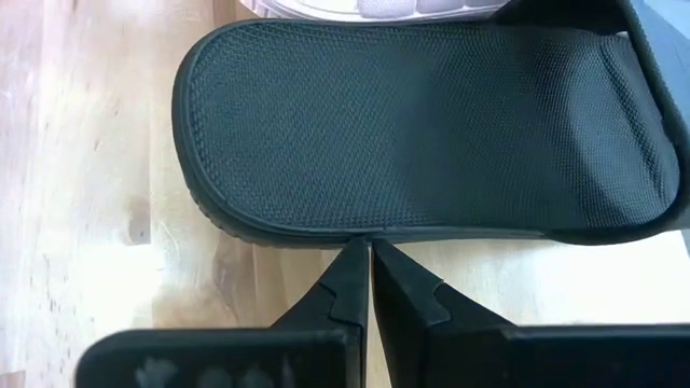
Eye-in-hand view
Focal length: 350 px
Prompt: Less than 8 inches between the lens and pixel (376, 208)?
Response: yes

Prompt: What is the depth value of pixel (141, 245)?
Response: 158 millimetres

